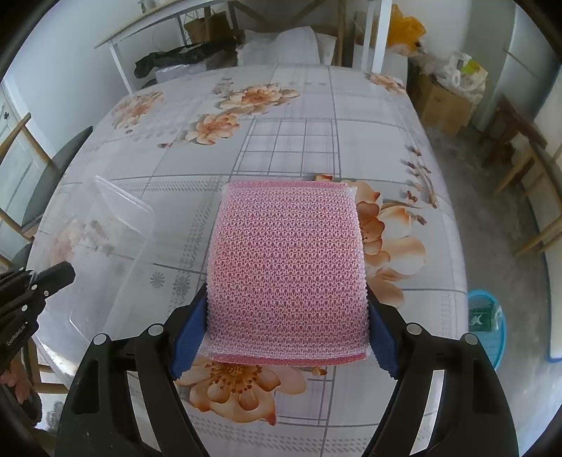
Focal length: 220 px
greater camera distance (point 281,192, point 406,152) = Point 406,152
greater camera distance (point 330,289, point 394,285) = Point 394,285
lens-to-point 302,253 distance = 105 millimetres
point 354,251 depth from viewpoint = 104 millimetres
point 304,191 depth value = 123 millimetres
